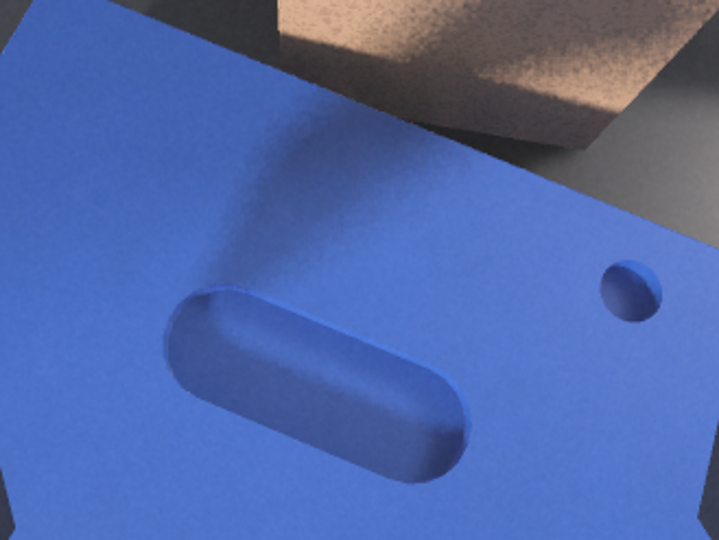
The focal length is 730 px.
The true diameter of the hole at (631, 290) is 1.2 centimeters.
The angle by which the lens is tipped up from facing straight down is 15°.
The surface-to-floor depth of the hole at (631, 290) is 0.5 centimeters.
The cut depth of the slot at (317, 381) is 0.5 centimeters.
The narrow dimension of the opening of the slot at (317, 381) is 2.1 centimeters.
